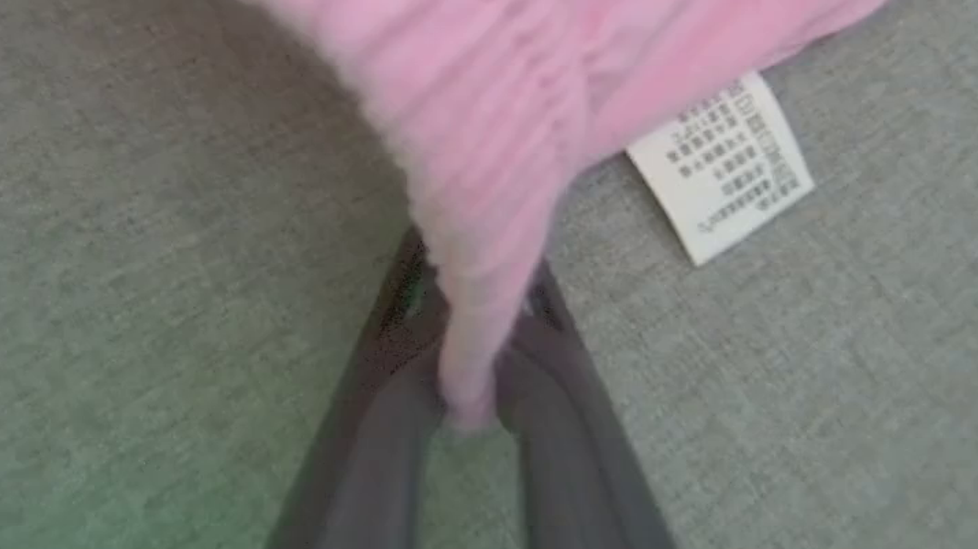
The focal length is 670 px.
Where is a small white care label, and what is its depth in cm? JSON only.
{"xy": [722, 158], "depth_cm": 10.9}
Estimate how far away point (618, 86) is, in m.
0.106
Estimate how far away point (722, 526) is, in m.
0.097
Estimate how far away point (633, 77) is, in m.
0.107
